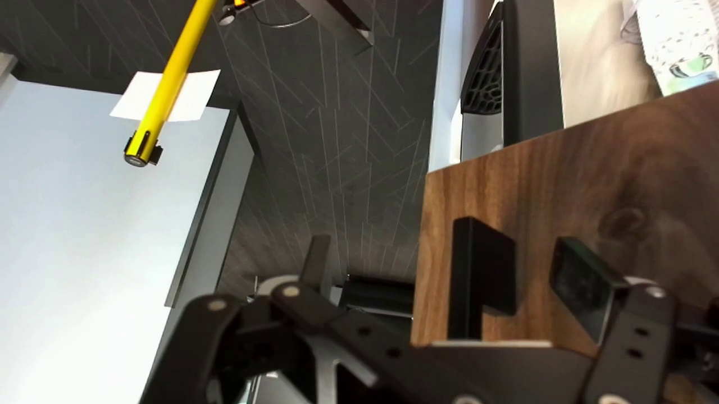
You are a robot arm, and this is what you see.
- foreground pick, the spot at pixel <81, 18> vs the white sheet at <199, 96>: The white sheet at <199, 96>
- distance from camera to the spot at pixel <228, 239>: 2.62 meters
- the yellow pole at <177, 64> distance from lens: 1.43 meters
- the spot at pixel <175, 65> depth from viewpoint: 1.42 meters
